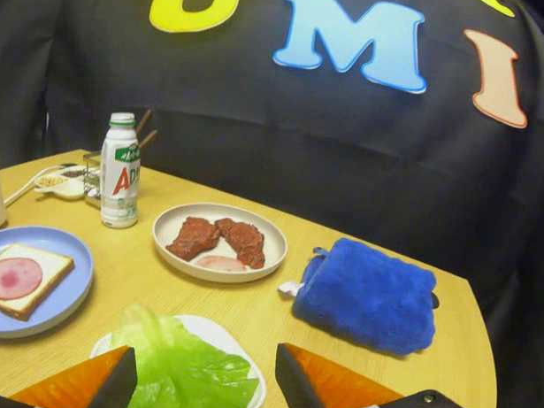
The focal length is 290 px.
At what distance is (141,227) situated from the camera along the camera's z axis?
462mm

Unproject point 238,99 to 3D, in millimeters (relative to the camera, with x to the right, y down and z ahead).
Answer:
(-70, -301, 668)

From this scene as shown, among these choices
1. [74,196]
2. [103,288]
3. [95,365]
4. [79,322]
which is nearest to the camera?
[95,365]

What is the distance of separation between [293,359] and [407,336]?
0.830ft

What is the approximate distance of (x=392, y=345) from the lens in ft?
0.949

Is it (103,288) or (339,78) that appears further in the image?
(339,78)

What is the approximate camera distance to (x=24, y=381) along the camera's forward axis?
12.6 centimetres

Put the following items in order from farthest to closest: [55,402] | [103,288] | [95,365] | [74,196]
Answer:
1. [74,196]
2. [103,288]
3. [95,365]
4. [55,402]

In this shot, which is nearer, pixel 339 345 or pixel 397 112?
pixel 339 345

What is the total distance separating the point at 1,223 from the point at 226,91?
0.610 metres

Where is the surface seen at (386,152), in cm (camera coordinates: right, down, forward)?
(27.0, -13.9, 61.5)

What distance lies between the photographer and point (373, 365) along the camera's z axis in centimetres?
27.5

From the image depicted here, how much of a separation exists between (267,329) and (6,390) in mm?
297

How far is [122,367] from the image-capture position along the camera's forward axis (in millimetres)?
92

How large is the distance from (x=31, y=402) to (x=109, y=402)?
0.032m

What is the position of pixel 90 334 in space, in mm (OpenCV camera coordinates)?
(-179, 154, 218)

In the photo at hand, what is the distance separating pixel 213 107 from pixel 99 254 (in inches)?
20.30

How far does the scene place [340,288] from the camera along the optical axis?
0.300 meters

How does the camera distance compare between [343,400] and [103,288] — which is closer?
[343,400]

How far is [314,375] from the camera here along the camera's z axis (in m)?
0.099

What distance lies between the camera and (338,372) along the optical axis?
3.96 inches

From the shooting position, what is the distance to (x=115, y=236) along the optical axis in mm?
412

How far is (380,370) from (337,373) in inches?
9.69
